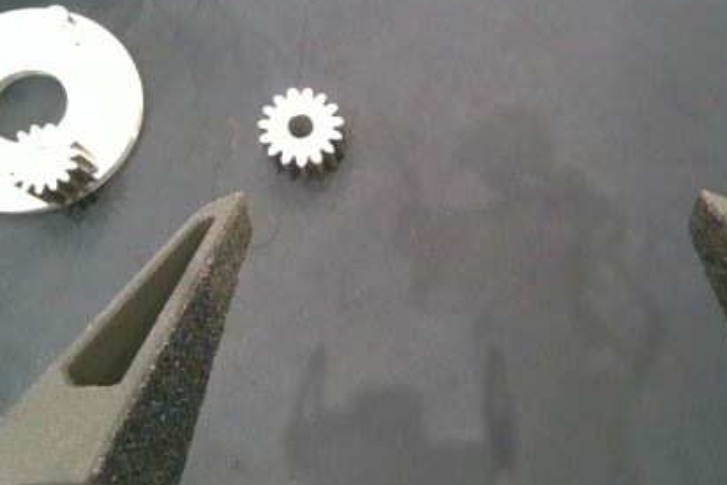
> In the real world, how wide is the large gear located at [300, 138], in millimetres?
roughly 48 millimetres
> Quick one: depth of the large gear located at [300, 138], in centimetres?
roughly 36.6 centimetres
